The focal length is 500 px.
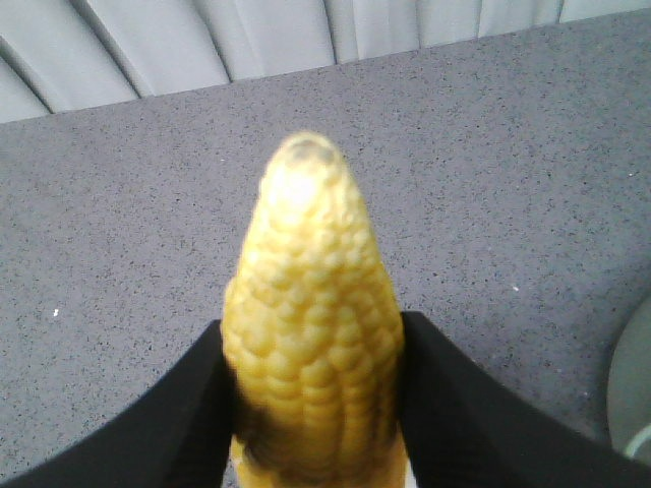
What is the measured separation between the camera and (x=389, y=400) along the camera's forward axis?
3.52 inches

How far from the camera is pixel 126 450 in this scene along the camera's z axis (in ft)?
0.223

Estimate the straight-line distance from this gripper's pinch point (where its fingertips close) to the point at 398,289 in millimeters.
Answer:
325

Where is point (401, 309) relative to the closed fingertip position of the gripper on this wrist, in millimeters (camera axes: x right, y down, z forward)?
(75, 44, 306)

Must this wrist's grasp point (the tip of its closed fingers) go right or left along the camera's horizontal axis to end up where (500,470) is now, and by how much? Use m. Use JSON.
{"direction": "right", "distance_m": 0.023}

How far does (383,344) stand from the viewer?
95 millimetres

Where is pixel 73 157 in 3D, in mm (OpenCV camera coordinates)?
(-286, -79, 608)

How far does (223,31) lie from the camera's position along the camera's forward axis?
0.563 m

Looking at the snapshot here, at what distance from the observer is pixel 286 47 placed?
22.37 inches

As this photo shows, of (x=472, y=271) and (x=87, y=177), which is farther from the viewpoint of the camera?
(x=87, y=177)

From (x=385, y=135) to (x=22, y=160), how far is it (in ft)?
1.452

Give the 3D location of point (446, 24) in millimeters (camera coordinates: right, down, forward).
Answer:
(147, -218, 557)

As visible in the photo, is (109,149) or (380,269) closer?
(380,269)

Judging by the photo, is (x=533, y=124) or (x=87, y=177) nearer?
(x=533, y=124)

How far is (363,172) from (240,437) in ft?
1.465

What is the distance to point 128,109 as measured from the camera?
0.628m

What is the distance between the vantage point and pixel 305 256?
0.287 ft

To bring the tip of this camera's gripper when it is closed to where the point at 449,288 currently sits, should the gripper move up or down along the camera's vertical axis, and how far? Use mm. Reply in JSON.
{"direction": "down", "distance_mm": 26}

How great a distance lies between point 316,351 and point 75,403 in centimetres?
43.7

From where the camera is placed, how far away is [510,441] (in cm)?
6.8

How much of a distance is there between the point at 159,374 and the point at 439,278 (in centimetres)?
25.8

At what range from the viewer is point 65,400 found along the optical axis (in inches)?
17.83

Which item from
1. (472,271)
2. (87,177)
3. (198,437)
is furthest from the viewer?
(87,177)

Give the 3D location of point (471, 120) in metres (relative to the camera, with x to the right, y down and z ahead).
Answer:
(0.160, -0.103, 0.510)

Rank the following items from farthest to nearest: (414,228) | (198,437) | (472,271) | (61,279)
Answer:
1. (61,279)
2. (414,228)
3. (472,271)
4. (198,437)

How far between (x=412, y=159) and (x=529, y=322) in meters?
0.189

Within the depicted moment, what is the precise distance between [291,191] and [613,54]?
0.552 metres
